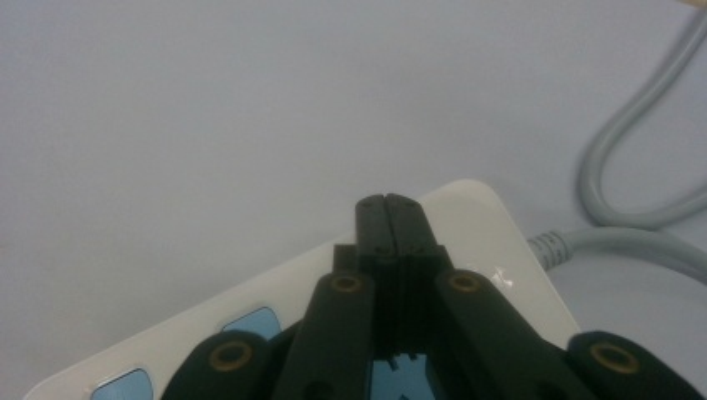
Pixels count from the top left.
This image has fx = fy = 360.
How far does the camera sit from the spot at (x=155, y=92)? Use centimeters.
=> Somewhere near 17.3 centimetres.
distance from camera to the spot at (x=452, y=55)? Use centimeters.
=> Estimated at 17.5 centimetres.
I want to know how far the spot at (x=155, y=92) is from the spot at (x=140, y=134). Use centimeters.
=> That's roughly 2.2 centimetres.
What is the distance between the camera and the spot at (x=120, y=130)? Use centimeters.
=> Somewhere near 16.8 centimetres.
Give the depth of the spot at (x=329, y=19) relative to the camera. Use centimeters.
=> About 18.3 centimetres.
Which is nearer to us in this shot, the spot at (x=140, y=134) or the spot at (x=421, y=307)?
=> The spot at (x=421, y=307).
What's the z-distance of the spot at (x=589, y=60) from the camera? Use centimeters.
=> Depth: 17.3 centimetres.
